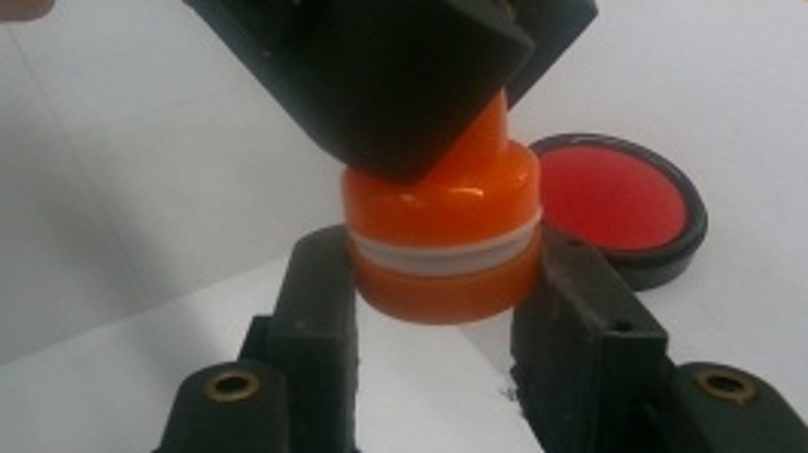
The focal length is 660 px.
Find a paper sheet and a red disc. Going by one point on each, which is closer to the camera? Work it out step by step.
Paper sheet: at (41, 411), depth ~ 17.3 cm
Red disc: at (618, 202), depth ~ 22.2 cm
Comparison: 17.3 < 22.2
Closer to the camera: paper sheet
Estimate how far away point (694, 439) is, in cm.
6.3
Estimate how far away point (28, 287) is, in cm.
20.3
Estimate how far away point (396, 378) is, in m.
0.18
